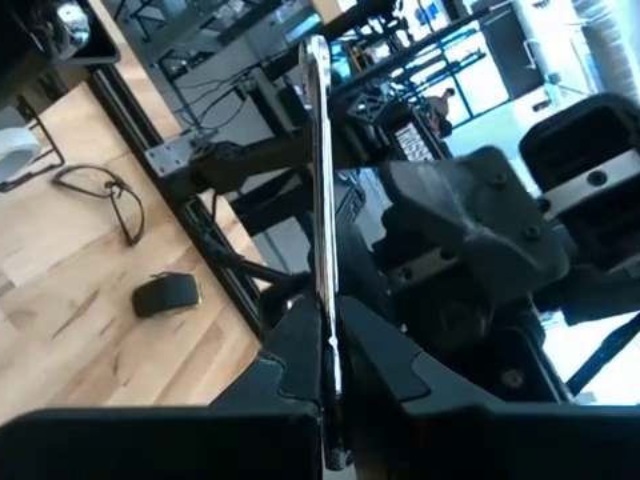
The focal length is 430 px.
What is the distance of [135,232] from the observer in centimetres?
65.0

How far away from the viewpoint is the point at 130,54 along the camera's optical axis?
31.82 inches

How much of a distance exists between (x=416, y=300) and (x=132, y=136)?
66.1 cm

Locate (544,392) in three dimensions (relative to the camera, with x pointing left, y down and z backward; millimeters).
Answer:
(-98, 67, -195)

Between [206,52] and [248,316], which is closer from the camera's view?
[248,316]

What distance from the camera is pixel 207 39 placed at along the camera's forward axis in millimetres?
2376

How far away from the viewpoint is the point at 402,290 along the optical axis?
204mm

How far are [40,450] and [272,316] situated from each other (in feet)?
0.670

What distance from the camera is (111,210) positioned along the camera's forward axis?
2.057 feet

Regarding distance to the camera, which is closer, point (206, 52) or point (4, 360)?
point (4, 360)

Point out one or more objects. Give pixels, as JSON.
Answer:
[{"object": "shank", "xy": [320, 200]}]

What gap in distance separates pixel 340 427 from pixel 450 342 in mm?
128

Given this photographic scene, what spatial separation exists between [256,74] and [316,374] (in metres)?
1.238

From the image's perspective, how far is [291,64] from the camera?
121.9cm

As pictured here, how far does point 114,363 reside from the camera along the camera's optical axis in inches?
20.94

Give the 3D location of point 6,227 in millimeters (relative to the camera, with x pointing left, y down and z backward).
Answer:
(366, -15, -471)

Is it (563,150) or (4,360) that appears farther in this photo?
(4,360)

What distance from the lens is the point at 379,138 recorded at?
512 millimetres
